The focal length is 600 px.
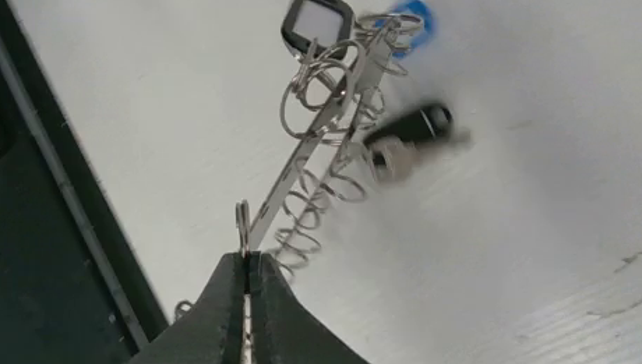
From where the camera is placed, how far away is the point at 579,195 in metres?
0.303

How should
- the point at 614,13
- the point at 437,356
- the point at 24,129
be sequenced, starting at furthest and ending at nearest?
the point at 24,129 → the point at 437,356 → the point at 614,13

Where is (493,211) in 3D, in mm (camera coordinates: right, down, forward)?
(85, 15, 314)

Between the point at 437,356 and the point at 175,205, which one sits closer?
the point at 437,356

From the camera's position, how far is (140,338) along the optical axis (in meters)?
0.370

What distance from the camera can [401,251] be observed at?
0.327 metres

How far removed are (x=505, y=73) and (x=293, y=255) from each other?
14.8 cm

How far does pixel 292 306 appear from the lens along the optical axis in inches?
4.18

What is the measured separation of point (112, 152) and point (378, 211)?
0.177 meters

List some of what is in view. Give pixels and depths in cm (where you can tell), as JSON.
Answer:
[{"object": "silvery keyring", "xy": [331, 152]}, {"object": "black key", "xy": [413, 124], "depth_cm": 31.6}, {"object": "black tag", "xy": [314, 17]}, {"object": "blue key", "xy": [408, 9], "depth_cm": 32.4}]

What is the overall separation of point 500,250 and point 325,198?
9.4cm

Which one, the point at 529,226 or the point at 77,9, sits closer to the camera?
the point at 529,226

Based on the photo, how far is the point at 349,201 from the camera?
0.336m

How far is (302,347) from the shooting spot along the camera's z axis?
86 millimetres

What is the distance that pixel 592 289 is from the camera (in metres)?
0.301

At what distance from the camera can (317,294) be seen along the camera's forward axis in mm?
340

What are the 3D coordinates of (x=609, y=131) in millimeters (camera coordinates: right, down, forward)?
(134, -23, 300)
